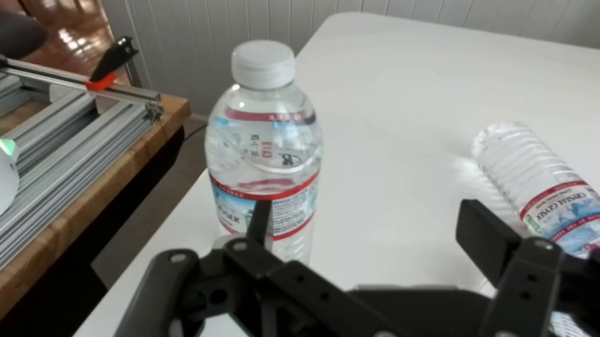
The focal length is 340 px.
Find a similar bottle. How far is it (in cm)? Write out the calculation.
Location: (539, 176)
Edges: (517, 212), (564, 162)
Size in pixels = √((564 − 517)² + (212 − 162)²) = 69 px
Physical size ≈ 6.1 cm
Depth = focal length × physical size / size in pixels = 340 × 6.1 / 69 = 30.1 cm
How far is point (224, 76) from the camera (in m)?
1.567
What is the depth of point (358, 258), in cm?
30.4
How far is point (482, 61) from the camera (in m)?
0.601
